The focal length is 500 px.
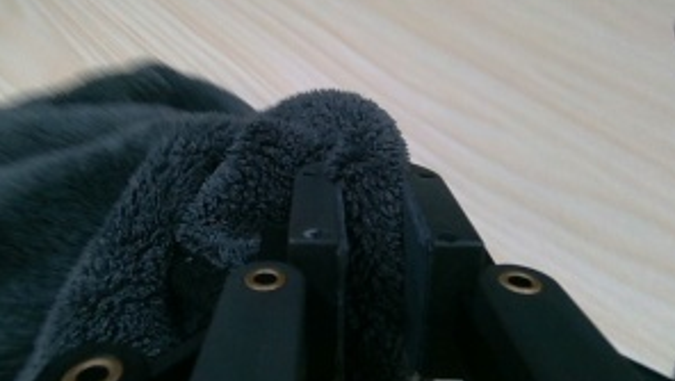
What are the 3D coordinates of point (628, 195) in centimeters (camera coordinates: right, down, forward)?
(11.8, 0.2, 20.8)

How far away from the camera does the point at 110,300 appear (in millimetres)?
88

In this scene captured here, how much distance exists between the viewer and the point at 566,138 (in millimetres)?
225

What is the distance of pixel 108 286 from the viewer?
3.50 inches

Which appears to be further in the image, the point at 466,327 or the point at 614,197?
the point at 614,197

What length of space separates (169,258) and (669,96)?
25.1 centimetres

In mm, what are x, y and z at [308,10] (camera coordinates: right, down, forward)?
(-16, -102, 274)

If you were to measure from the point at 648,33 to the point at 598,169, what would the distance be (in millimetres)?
115

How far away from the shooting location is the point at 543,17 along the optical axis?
0.279 m

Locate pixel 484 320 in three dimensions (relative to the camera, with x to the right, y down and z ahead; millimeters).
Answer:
(19, 17, 68)

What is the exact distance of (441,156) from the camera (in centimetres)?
21.5

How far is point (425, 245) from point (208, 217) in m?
0.043

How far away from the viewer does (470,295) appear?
0.074 metres

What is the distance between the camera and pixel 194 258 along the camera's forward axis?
0.305 feet

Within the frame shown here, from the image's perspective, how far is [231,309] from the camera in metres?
0.064

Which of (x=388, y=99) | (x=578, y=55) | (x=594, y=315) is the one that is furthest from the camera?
(x=578, y=55)

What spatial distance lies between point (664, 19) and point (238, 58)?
240mm

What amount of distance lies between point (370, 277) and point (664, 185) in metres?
0.180

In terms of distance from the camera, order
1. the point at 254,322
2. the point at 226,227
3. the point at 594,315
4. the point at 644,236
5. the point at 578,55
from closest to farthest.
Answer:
the point at 254,322, the point at 226,227, the point at 594,315, the point at 644,236, the point at 578,55

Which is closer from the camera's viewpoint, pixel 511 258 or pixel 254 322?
pixel 254 322

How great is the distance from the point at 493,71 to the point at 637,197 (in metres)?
0.087

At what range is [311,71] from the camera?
243 mm

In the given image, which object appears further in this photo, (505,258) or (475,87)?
(475,87)
